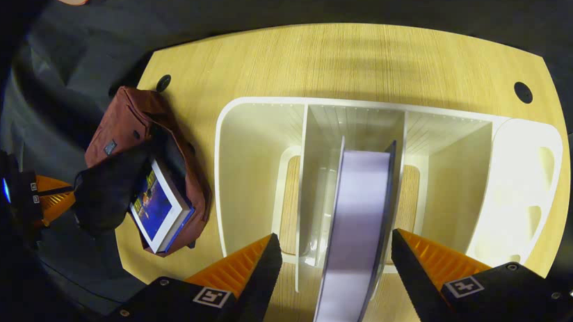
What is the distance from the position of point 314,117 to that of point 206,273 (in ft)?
0.529

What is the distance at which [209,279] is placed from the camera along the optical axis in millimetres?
95

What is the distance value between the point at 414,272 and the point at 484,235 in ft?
0.358

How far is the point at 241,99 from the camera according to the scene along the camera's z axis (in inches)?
7.58

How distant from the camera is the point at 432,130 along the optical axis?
0.169 meters

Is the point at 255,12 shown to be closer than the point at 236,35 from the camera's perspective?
Yes

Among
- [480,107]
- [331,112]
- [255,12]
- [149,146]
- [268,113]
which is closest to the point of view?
[331,112]

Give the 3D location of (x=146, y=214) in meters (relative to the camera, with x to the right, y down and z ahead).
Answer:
(-0.296, 0.128, 0.383)

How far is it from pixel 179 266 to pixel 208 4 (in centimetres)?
63.0

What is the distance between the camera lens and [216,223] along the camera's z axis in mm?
408

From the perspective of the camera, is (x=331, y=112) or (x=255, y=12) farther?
(x=255, y=12)

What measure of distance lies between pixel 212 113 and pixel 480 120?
445 mm

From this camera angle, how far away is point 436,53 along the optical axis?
0.981 feet

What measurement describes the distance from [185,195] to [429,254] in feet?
1.265

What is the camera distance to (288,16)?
0.345 metres

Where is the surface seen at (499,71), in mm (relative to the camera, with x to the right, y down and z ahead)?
(410, -196, 247)

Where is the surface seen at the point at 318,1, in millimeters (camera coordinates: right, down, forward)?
(38, -295, 272)

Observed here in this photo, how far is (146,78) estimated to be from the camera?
1.821ft

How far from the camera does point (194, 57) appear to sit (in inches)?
19.12

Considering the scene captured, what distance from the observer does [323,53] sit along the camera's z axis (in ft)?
1.221

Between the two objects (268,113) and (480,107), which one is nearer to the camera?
(268,113)

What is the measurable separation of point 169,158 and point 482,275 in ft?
1.546

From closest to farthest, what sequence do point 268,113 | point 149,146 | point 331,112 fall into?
point 331,112, point 268,113, point 149,146
